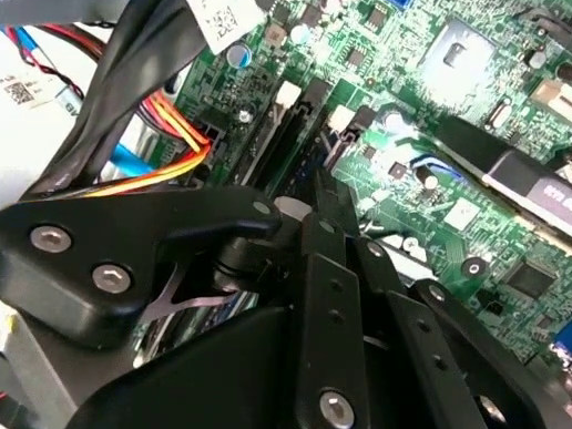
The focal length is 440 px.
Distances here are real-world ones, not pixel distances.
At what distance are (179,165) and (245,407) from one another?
9.6cm

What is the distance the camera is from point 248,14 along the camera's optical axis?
9.3 cm

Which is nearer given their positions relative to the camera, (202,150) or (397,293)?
(397,293)

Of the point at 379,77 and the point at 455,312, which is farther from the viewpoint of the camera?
the point at 379,77

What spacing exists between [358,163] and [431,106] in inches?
1.45

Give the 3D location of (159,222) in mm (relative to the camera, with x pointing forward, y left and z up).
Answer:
(92, 27, -2)

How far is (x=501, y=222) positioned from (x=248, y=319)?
0.521 ft

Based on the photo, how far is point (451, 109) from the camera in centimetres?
17.7

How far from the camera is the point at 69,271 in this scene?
0.071 meters

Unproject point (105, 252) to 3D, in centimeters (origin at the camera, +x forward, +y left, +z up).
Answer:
(7.8, 3.2, -0.7)

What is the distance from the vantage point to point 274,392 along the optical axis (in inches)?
2.76

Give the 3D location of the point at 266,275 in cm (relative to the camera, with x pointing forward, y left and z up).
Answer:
(11.4, 0.5, -1.6)

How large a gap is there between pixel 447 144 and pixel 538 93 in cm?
6.1

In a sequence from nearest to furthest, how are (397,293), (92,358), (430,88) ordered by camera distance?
(92,358) → (397,293) → (430,88)

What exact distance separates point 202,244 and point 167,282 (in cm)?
1.1

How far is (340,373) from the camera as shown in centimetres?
7.1

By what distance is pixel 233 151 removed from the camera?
18.2 cm

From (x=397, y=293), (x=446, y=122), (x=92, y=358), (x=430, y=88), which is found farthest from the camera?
(x=430, y=88)

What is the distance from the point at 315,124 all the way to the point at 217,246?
8.6cm

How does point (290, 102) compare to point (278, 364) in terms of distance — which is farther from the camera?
point (290, 102)

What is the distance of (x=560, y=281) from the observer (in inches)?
8.48

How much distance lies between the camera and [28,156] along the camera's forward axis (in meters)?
0.198

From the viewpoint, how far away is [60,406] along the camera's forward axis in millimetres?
66
